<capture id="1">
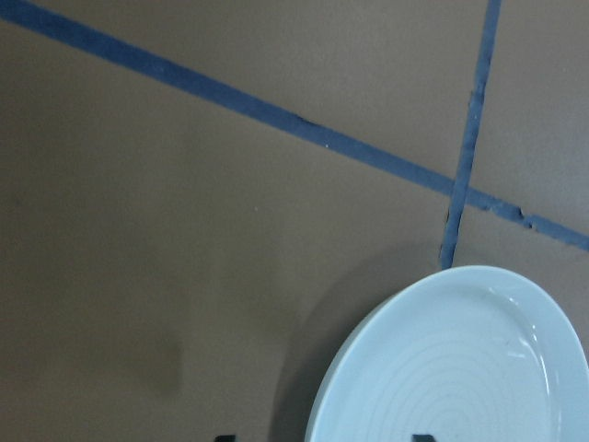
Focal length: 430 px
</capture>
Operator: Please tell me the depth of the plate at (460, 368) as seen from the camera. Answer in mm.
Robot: 244
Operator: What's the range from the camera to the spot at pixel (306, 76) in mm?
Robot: 216
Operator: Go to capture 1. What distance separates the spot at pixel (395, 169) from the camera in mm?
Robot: 236
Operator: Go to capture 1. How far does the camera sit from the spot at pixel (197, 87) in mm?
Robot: 195
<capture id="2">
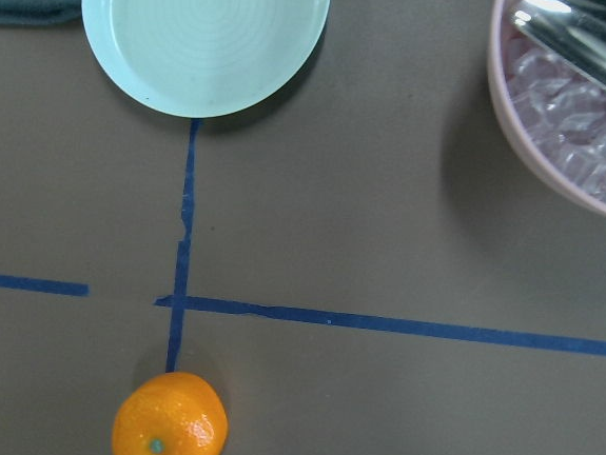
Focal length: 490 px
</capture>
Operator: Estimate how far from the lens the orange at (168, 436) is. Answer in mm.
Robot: 308
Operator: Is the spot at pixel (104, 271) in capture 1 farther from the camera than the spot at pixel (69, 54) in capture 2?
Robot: No.
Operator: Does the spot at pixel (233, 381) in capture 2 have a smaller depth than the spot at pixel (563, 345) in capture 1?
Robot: No.
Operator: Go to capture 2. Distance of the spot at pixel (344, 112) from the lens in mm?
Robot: 355
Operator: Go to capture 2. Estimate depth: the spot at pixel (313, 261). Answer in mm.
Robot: 355
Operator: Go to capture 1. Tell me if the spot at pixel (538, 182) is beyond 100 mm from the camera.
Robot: Yes.
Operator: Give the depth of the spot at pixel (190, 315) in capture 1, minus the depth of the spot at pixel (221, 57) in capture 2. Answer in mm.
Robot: -171
